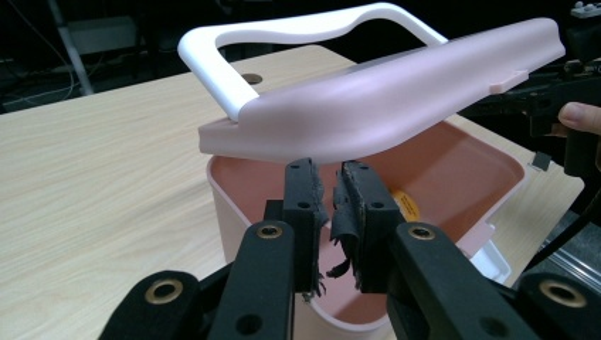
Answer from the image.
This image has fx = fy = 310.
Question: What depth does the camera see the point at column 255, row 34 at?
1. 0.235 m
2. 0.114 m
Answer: 1

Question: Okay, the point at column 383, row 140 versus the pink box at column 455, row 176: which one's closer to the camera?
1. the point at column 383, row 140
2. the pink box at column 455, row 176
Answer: 1

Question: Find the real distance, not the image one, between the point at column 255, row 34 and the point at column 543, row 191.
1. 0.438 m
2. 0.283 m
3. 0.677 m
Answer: 1

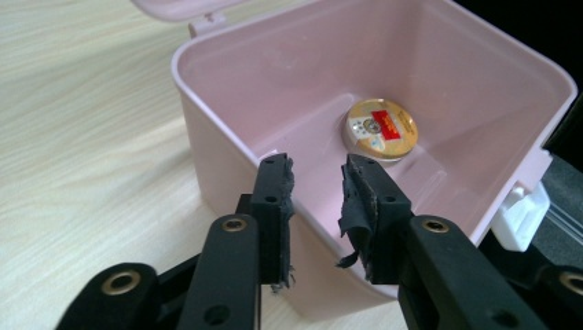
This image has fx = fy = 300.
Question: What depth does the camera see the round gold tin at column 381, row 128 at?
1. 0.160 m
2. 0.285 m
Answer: 2

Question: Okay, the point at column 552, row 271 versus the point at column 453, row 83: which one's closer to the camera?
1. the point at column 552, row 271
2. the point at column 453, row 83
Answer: 1

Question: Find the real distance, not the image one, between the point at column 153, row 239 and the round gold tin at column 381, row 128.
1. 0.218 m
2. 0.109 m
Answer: 1

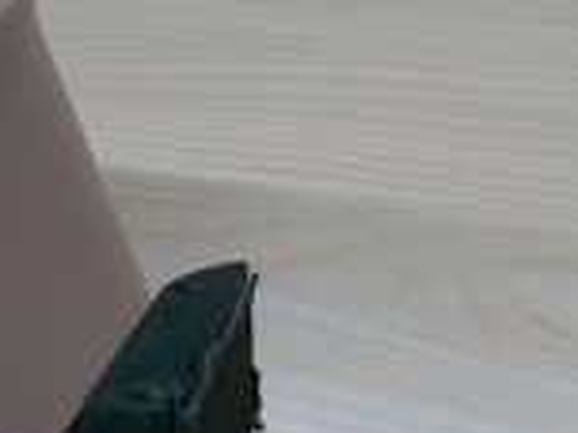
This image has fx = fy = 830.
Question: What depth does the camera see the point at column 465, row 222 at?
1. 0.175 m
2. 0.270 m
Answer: 2

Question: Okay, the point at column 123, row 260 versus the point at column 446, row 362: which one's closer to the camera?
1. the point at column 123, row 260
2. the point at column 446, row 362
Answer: 1

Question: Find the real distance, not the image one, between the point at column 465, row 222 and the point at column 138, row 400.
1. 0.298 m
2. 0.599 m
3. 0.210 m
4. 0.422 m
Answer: 3

